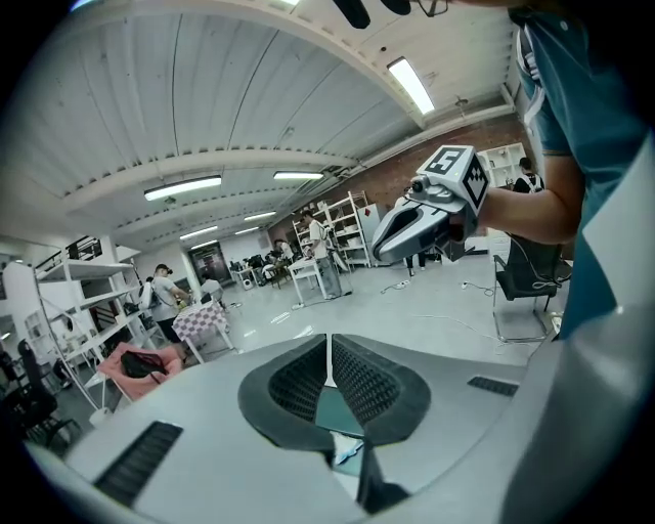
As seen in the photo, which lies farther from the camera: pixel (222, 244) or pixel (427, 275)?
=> pixel (222, 244)
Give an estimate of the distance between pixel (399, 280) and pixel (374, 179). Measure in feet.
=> approximately 9.3 feet
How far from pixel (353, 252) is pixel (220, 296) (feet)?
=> approximately 12.9 feet
